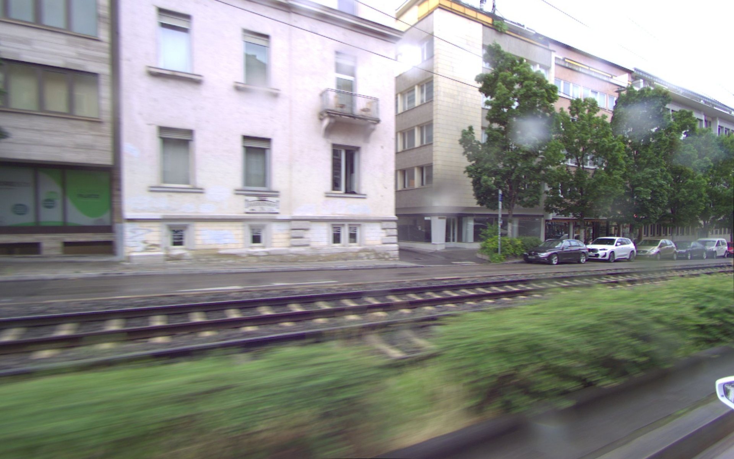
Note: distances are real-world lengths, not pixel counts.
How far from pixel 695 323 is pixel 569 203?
27.3 metres

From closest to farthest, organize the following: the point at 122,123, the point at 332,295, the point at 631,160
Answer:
1. the point at 332,295
2. the point at 122,123
3. the point at 631,160

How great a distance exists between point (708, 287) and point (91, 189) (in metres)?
20.5

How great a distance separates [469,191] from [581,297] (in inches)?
965

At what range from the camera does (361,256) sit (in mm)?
18782

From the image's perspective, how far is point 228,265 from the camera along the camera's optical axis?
14115 millimetres

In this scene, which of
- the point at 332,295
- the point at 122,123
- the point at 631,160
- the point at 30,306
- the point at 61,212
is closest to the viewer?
the point at 30,306

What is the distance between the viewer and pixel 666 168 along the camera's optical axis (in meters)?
34.6

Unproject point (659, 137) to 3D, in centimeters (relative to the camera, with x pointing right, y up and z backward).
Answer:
(2332, 733, -3033)

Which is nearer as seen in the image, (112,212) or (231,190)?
(231,190)

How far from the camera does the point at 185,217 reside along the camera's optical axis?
49.0ft

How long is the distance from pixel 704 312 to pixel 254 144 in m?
15.6

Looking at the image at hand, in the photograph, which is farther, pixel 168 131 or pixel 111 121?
pixel 111 121

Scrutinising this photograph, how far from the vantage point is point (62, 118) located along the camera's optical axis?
14.9 metres

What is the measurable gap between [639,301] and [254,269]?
41.3 ft

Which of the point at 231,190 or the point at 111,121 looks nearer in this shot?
the point at 231,190

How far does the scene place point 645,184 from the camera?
29.9 meters

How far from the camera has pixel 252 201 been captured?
16201 millimetres

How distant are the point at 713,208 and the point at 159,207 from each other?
4837 cm

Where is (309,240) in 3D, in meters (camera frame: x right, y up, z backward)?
(-2.81, -0.38, -17.47)

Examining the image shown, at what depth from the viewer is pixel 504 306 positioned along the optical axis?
25.2 feet

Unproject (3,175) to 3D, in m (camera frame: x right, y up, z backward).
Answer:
(-14.72, 2.17, -15.12)

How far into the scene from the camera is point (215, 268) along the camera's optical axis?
13840 millimetres
